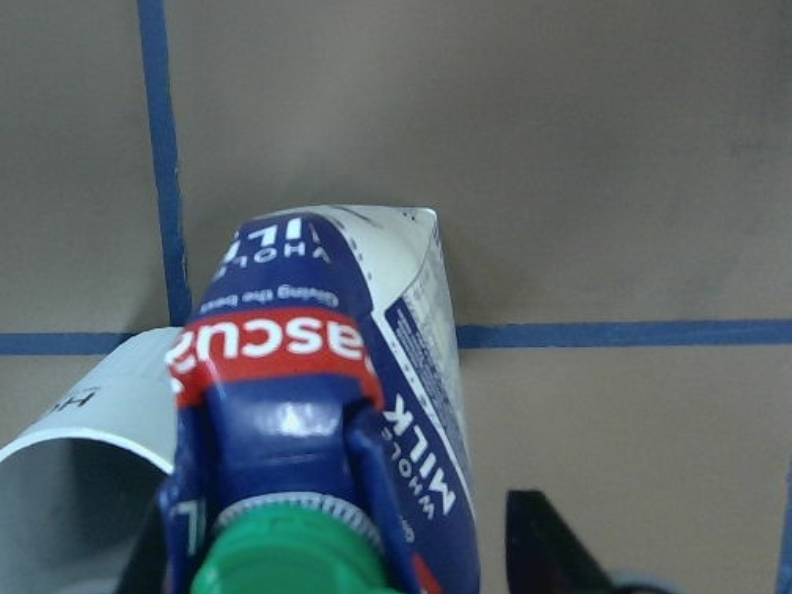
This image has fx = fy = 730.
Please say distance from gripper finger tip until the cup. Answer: 146 millimeters
